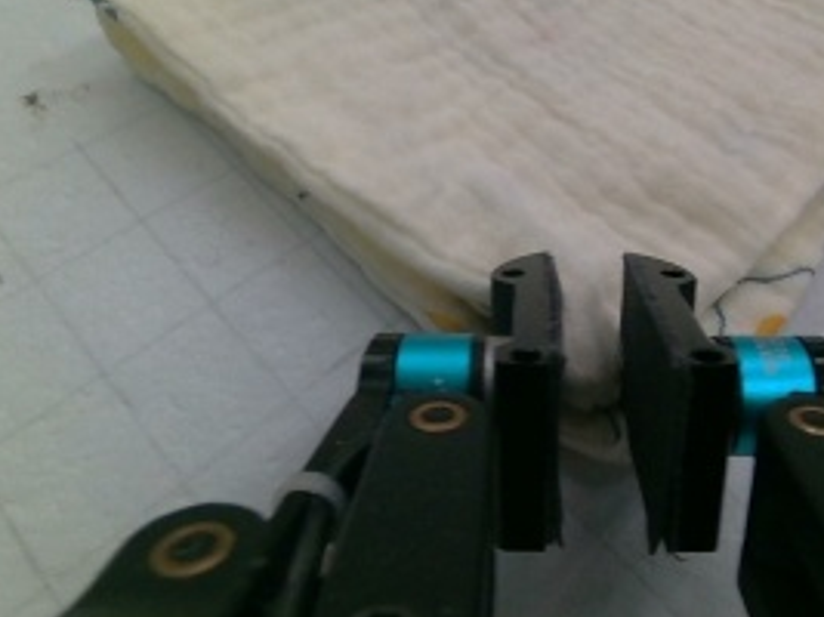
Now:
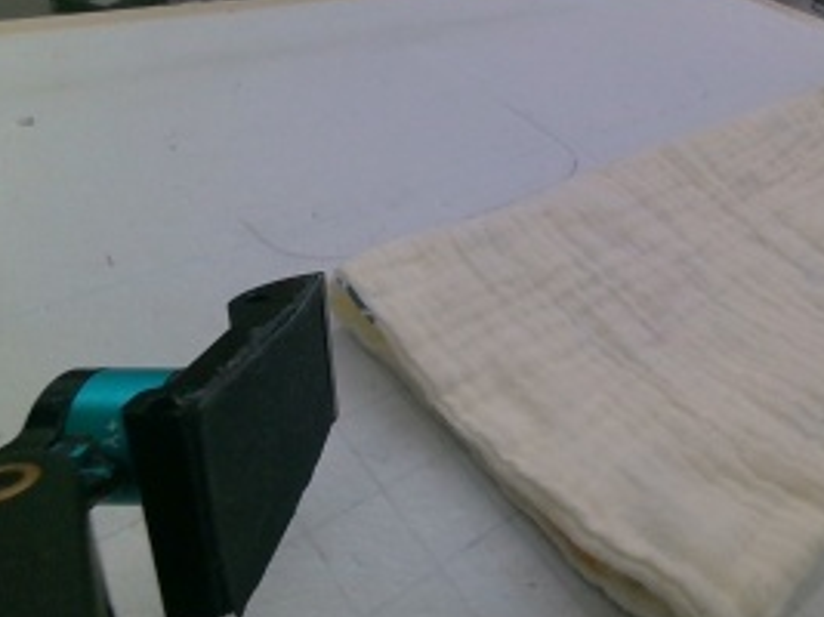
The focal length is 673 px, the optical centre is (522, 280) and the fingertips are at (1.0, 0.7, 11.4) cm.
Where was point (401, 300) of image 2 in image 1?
out of view
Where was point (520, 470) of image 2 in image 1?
[337, 180]
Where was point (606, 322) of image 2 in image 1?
[472, 17]
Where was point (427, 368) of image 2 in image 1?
[198, 62]
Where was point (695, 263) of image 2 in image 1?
out of view
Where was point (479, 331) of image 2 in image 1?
[284, 25]
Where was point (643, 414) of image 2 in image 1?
[508, 131]
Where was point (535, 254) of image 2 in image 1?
out of view
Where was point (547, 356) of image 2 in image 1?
[383, 57]
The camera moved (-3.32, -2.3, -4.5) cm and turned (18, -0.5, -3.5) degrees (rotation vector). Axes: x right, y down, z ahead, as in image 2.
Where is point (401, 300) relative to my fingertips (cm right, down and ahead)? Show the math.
Same point in image 1: out of view, so can't triangulate
Depth by eye: about 18.3 cm
Right of the camera = (x - centre x) * depth / focal length = (401 - 522) * 18.3 / 673 = -3.3 cm
Down from the camera = (y - centre y) * depth / focal length = (300 - 280) * 18.3 / 673 = 0.5 cm
From the fingertips = (right, down, depth) - fingertips = (-3.3, 0.5, 18.3) - (1.0, 0.7, 11.4) = (-4.3, -0.2, 6.9) cm
If I closed now, would that point be between the fingertips? no
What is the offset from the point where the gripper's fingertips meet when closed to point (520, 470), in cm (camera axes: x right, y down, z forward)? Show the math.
Same point in image 1: (337, 180)
Lens distortion: small
Without the rotation = (337, 180) rotated by (-18, 0.5, 3.5) degrees = (343, 382)
Shift in x = 343 - 520 = -177 px
Pixels from centre = 343 - 522 = -179 px
Depth = (focal length * move right - pixels from centre * move ahead) / shift = (673 * (-3.32) - (-179) * (-4.5)) / (-177) = (-2234.36 - 805.5) / (-177) = -3039.86 / (-177) = 17.2 cm
Right of the camera = (x - centre x) * depth / focal length = (520 - 522) * 17.2 / 673 = -0.1 cm
Down from the camera = (y - centre y) * depth / focal length = (470 - 280) * 17.2 / 673 = 4.9 cm
From the fingertips = (right, down, depth) - fingertips = (-0.1, 4.9, 17.2) - (1.0, 0.7, 11.4) = (-1.1, 4.2, 5.8) cm
If I closed now, would that point be between the fingertips? no
